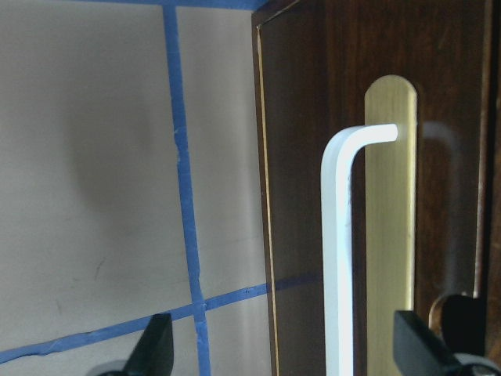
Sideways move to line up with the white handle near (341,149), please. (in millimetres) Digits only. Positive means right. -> 24
